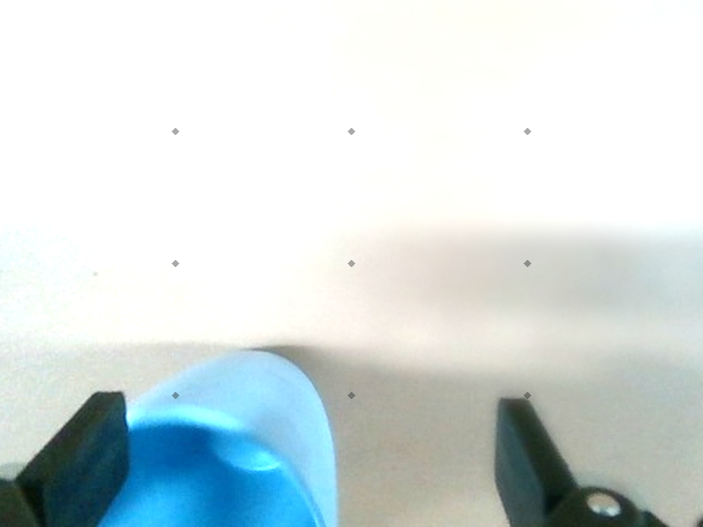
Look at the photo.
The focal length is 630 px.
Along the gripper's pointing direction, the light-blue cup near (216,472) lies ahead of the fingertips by 8 centimeters.
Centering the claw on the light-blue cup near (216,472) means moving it 4 centimeters to the left and 5 centimeters down.
